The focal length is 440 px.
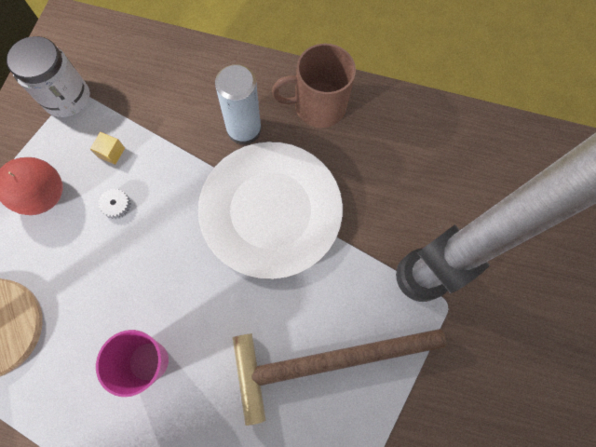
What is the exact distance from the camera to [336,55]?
647 mm

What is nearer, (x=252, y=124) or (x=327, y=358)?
(x=327, y=358)

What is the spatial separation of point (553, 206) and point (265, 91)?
0.494m

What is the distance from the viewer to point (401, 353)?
0.581 m

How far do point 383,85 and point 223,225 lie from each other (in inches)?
13.85

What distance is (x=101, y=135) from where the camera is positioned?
64.8cm

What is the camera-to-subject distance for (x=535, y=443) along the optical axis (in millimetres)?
576

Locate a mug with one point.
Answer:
[322,76]

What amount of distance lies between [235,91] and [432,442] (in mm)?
523

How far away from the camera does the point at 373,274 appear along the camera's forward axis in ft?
2.075

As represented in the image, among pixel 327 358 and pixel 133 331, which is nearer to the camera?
pixel 133 331

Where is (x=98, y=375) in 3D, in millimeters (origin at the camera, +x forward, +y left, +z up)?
(506, 231, -176)

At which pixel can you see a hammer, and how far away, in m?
(317, 364), 0.570 m

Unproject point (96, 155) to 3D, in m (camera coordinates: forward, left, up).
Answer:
(0.664, 0.305, 0.102)

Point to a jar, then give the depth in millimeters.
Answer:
[47,76], 601 millimeters

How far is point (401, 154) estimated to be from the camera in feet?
2.265

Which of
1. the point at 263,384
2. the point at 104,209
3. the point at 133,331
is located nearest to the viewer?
the point at 133,331

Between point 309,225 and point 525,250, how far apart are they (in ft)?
1.062

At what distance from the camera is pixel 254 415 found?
0.549 meters

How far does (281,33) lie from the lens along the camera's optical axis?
1644 millimetres

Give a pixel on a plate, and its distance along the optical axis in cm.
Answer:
(270, 209), 65.1 cm
